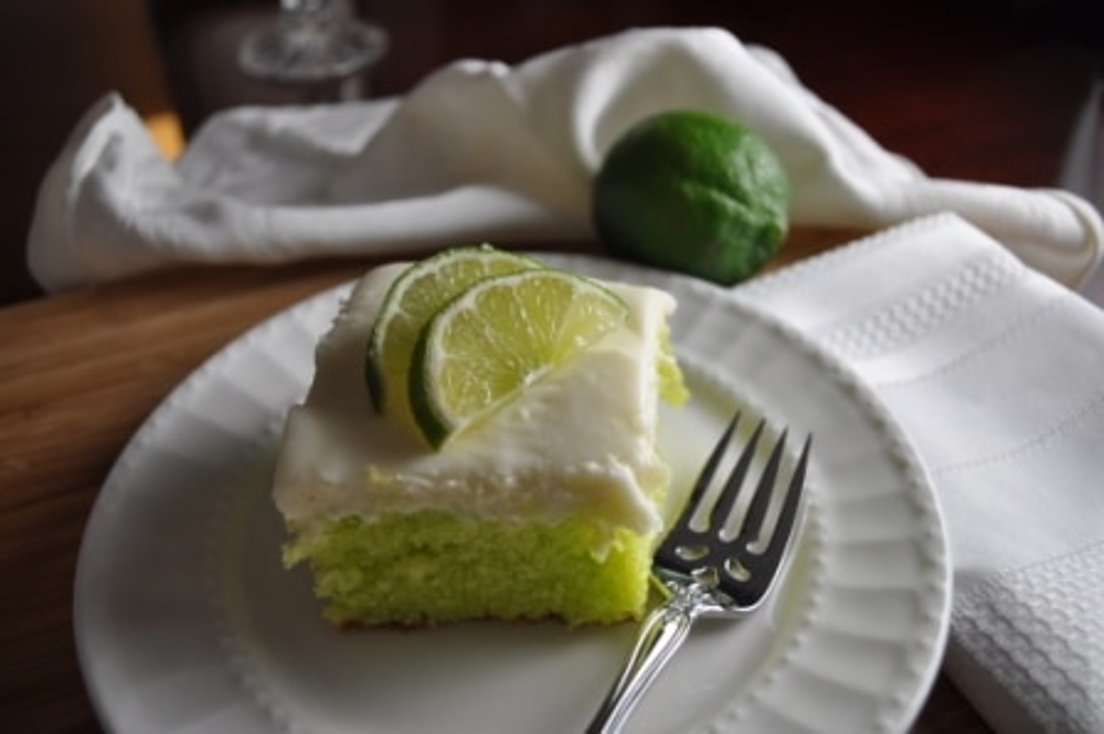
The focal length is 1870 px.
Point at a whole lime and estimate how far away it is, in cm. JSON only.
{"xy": [693, 195], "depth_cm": 50.9}
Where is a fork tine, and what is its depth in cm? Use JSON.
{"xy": [789, 503], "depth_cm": 44.1}
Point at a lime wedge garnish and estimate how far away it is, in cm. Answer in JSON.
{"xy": [503, 343], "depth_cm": 42.8}
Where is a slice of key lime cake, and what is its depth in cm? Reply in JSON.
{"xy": [481, 444], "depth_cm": 41.6}
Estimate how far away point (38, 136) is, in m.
0.839
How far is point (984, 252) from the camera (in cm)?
52.5
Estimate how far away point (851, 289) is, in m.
0.524
